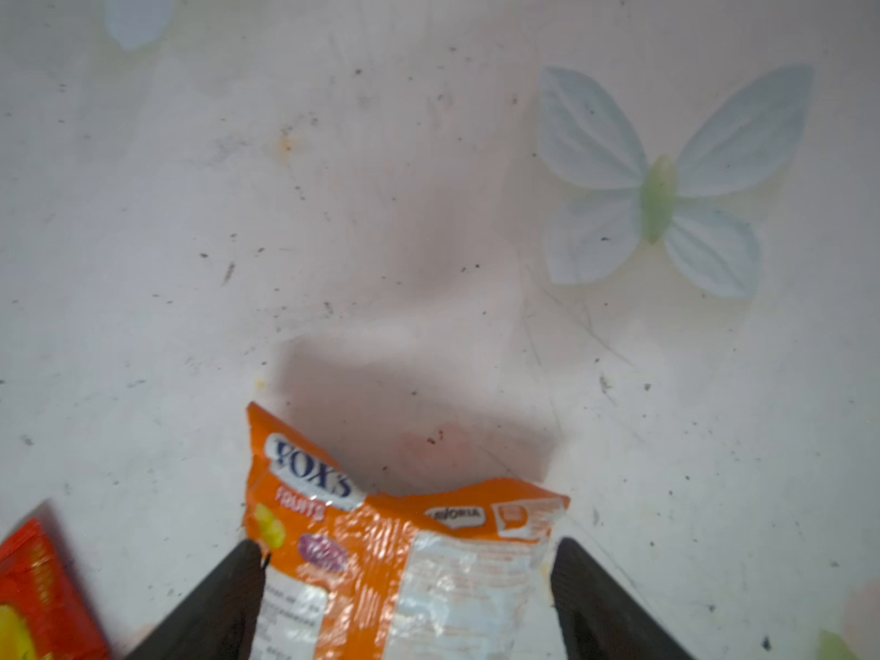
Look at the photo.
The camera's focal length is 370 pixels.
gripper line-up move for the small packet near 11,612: Left: 7.4 inches; down: 3.8 inches.
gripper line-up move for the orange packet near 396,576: Left: 0.1 inches; down: 1.3 inches.
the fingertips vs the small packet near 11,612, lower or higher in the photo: Higher.
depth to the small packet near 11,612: 6.9 inches.
